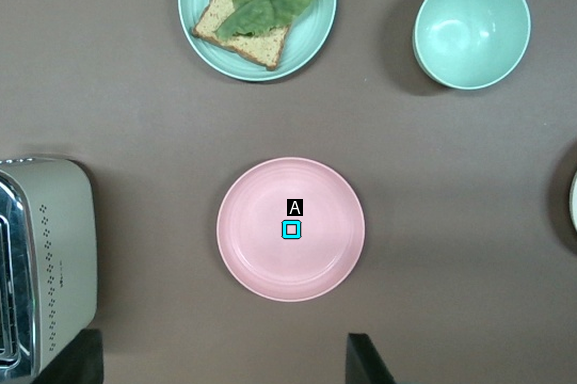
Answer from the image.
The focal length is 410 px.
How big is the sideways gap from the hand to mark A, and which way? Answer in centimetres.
6.5 cm to the right

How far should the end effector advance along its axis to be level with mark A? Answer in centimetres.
41.3 cm

